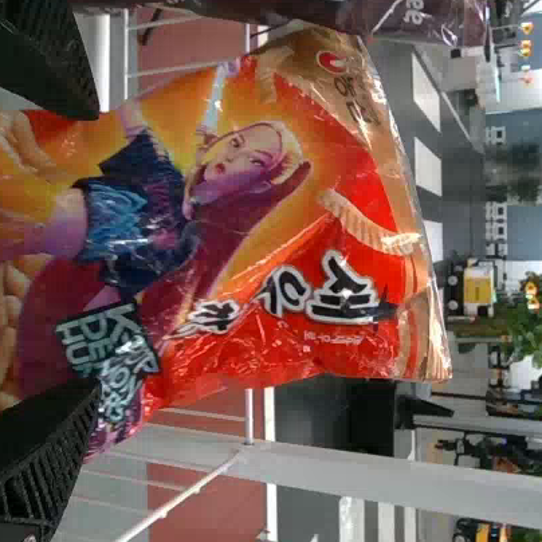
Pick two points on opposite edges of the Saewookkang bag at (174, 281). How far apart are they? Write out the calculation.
True size ≈ 12.9 cm
Opposite edges: (139, 99), (197, 397)
Size in the image = √((197 − 139)² + (397 − 99)²) = 304 px
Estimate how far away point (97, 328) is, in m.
0.191
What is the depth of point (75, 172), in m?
0.213
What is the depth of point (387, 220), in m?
0.208
